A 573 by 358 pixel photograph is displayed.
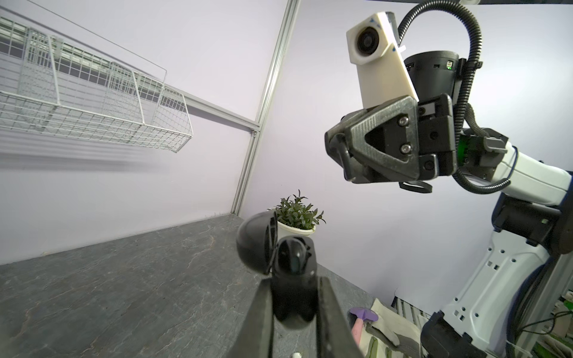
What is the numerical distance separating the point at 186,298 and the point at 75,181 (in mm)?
345

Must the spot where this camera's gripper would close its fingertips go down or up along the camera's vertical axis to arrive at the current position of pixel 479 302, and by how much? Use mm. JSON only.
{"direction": "down", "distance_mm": 158}

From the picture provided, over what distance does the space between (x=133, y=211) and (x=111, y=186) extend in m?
0.091

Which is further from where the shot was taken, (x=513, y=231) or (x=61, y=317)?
(x=513, y=231)

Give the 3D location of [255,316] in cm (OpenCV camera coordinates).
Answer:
(-1.2, 4.4, 6.8)

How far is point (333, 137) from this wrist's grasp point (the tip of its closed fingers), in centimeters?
9.5

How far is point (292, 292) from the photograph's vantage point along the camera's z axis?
0.252 feet

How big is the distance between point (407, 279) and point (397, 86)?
2.372 feet

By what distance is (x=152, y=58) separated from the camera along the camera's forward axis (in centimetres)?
47.7

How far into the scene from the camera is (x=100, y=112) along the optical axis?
424 mm

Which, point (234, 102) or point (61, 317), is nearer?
point (61, 317)

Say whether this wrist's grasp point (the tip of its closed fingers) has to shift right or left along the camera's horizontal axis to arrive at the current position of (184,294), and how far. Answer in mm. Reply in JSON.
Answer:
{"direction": "left", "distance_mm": 226}

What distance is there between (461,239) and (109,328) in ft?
2.903

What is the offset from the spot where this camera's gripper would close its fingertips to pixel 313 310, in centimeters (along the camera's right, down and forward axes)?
(1.0, -0.2, -1.6)

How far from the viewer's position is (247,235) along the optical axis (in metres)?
0.090

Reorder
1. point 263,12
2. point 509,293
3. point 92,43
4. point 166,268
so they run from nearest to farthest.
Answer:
1. point 509,293
2. point 92,43
3. point 166,268
4. point 263,12

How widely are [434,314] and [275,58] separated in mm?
939

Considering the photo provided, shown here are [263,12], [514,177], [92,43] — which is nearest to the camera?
[514,177]

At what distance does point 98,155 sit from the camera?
46.5 centimetres

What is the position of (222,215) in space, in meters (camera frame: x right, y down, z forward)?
(-0.300, 0.162, 0.889)

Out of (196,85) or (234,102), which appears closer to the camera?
(196,85)

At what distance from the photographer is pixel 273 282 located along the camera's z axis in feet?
0.265

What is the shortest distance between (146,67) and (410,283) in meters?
0.973

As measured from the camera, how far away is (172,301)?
40.3 cm

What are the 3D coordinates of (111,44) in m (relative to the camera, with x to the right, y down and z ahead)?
(-0.363, -0.249, 0.405)

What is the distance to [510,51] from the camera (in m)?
0.582

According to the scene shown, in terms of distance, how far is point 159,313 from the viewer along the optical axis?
1.222 feet
